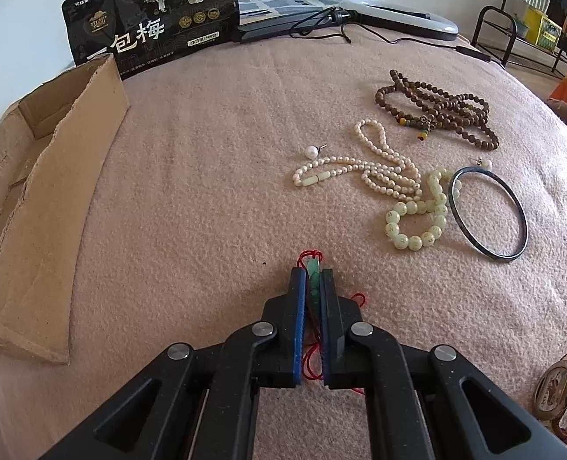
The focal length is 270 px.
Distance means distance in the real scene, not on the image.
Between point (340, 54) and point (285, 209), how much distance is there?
0.775 ft

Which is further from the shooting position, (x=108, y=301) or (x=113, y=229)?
(x=113, y=229)

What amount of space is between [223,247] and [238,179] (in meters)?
0.05

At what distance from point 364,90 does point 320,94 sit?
0.04 m

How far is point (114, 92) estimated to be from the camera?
186 mm

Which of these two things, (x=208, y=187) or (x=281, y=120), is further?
(x=281, y=120)

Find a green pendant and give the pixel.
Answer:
[313, 278]

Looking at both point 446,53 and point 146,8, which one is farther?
point 446,53

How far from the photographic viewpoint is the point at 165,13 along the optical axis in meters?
0.24

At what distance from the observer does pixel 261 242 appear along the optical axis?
13.7 cm

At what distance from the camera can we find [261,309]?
119 millimetres

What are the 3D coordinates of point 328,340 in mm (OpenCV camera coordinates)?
(13, 34, 77)

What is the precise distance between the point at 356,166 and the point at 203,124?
123 millimetres

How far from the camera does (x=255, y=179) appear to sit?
16.0cm

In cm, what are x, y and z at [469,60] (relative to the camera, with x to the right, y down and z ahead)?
(28.6, -26.3, 28.2)

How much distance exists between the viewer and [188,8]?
9.69 inches

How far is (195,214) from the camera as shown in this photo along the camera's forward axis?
14.8 centimetres

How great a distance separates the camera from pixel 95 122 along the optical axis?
0.16 metres
